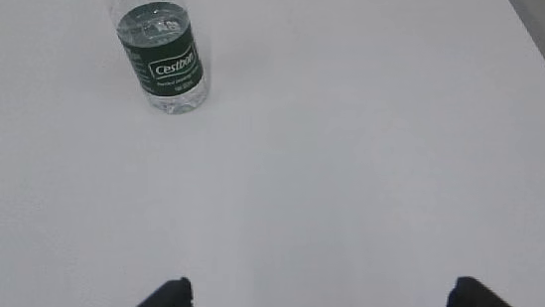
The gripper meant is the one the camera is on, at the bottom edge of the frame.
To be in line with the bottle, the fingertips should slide 0.12 m to the left.
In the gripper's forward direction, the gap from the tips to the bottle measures 0.30 m.
